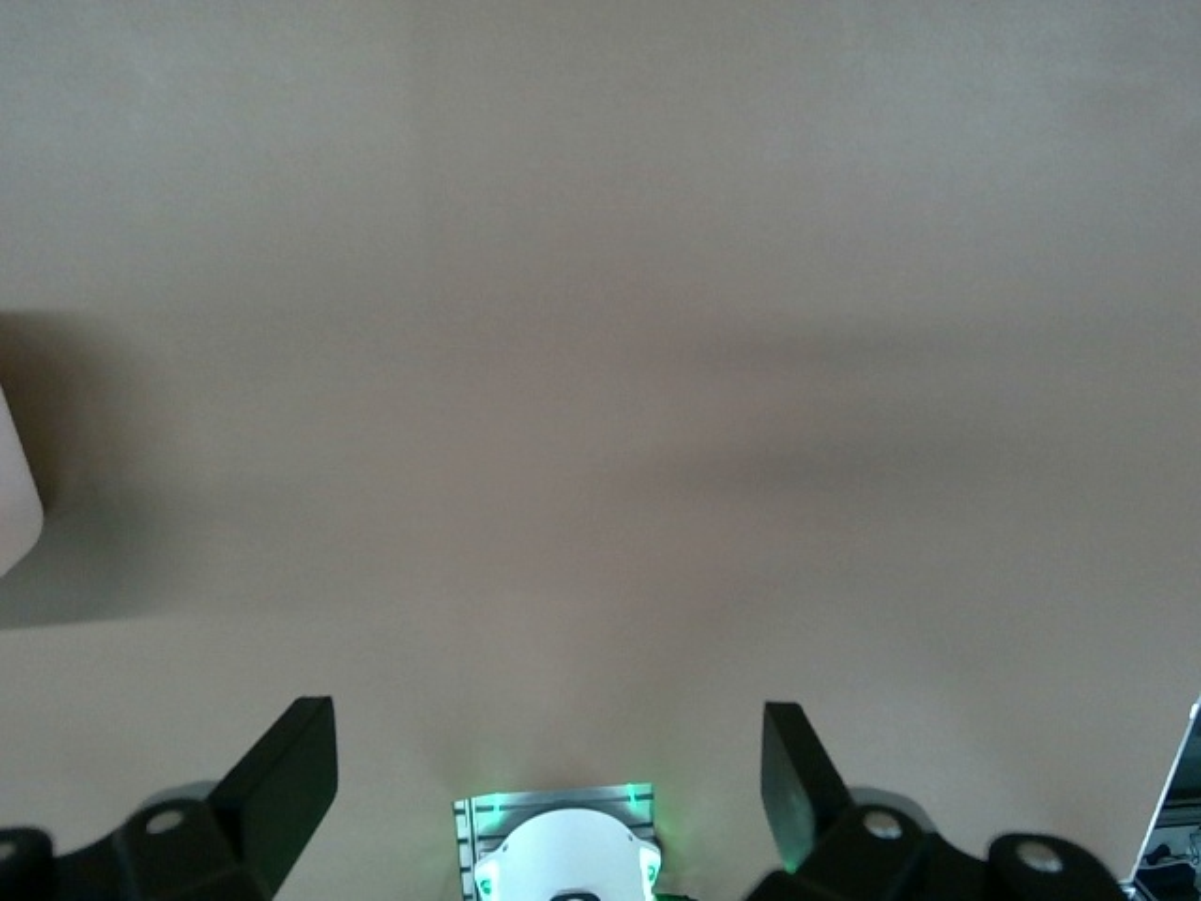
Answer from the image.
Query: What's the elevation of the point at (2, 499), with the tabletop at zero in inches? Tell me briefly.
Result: Its height is 2.2 inches.
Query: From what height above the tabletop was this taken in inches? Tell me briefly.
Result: The camera is at 21.4 inches.
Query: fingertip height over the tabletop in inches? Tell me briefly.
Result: The tips are 16.2 inches up.
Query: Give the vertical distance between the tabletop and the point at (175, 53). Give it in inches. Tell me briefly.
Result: Its height is 0.0 inches.
